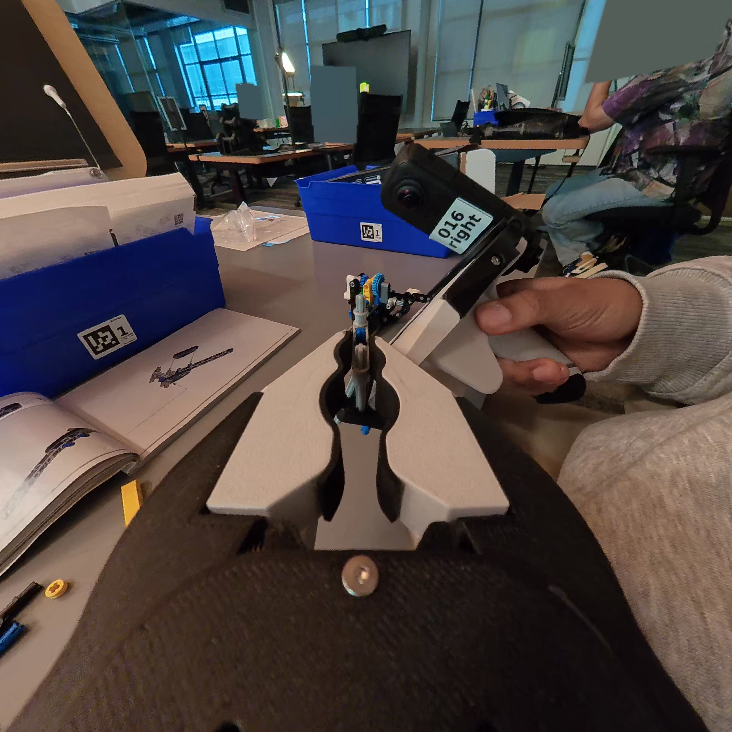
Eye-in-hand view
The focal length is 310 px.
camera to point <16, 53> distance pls 334 millimetres.
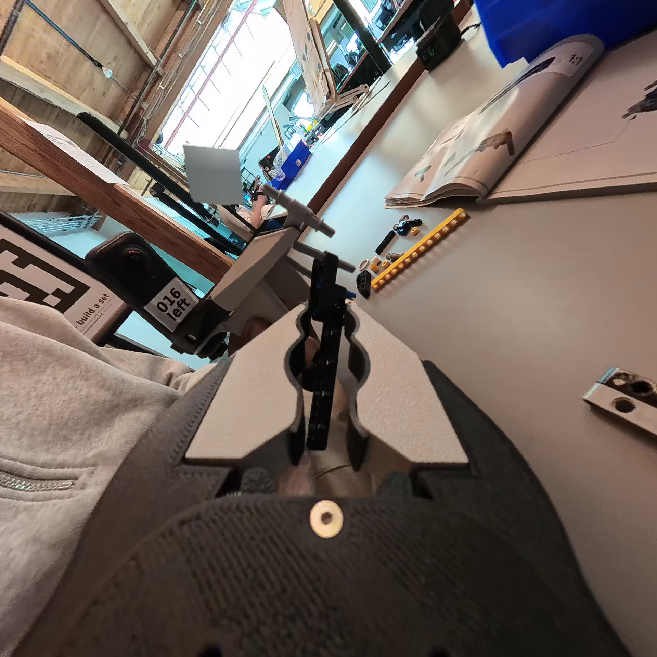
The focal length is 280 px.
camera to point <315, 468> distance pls 216 millimetres.
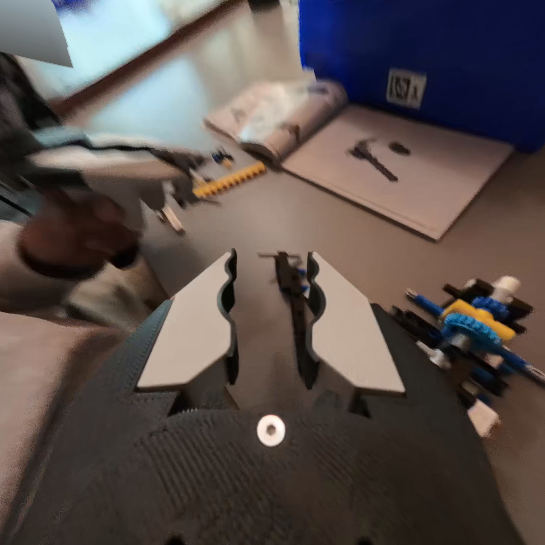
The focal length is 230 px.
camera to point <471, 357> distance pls 116 millimetres.
